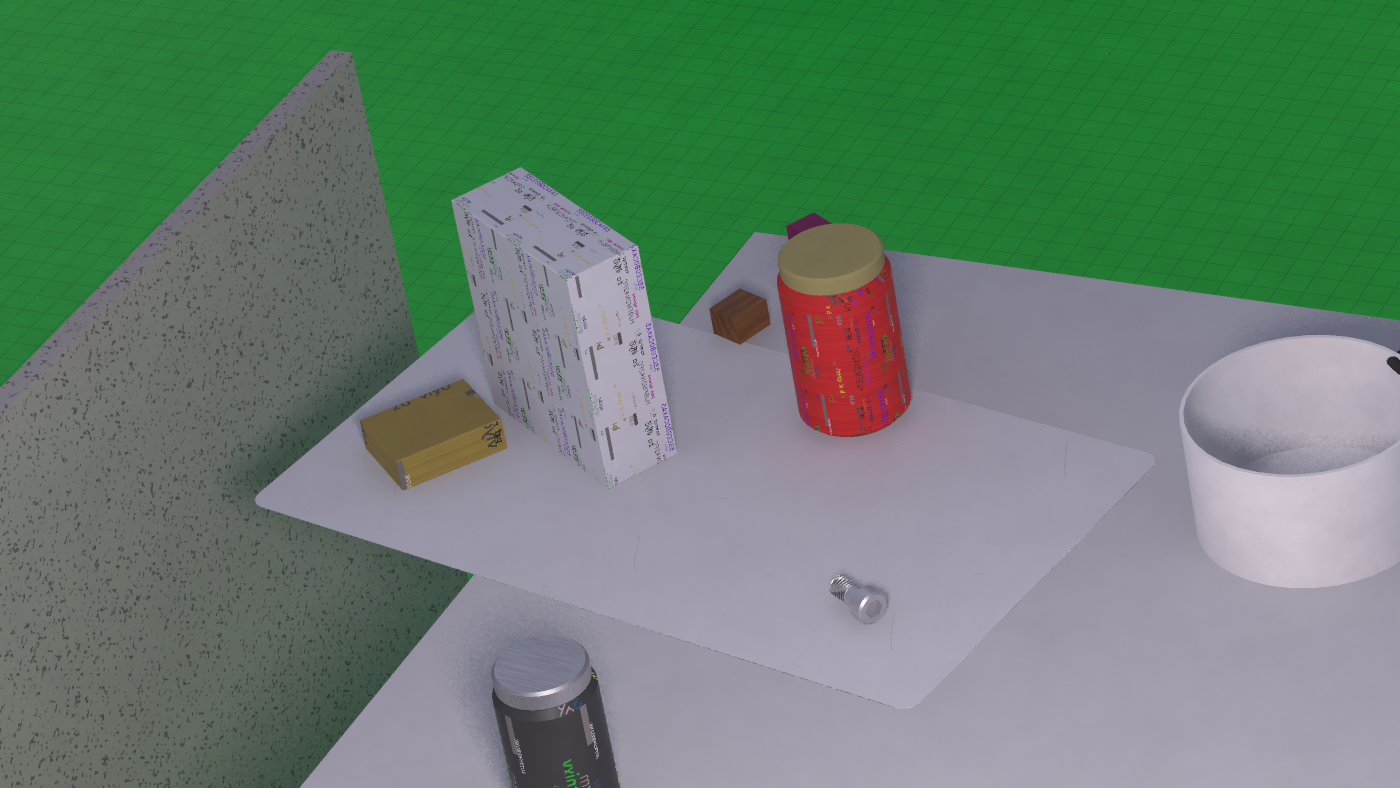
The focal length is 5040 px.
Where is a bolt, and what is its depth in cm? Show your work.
Position in the image: (859, 599)
Opposite edges: (832, 581), (882, 614)
Span in pixels = sqrt((882 - 832)^2 + (614 - 581)^2) = 60 px
True span: about 4.2 cm
Distance from the camera = focal length * true span / span in pixels = 5040 * 4.2 / 60 = 352.8 cm
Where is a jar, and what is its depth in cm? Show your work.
Position in the image: (552, 716)
Opposite edges: (499, 728), (603, 707)
Span in pixels = sqrt((603 - 499)^2 + (728 - 707)^2) = 106 px
True span: about 6.9 cm
Distance from the camera = focal length * true span / span in pixels = 5040 * 6.9 / 106 = 328.1 cm
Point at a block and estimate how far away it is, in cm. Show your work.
Position in the image: (740, 316)
Opposite edges: (714, 333), (765, 299)
Span in pixels = sqrt((765 - 714)^2 + (333 - 299)^2) = 61 px
True span: about 4.6 cm
Distance from the camera = focal length * true span / span in pixels = 5040 * 4.6 / 61 = 380.1 cm
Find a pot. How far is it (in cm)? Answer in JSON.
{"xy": [1297, 460], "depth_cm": 354.9}
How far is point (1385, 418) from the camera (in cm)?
351.8
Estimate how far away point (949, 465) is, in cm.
361.5
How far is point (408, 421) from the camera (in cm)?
372.1
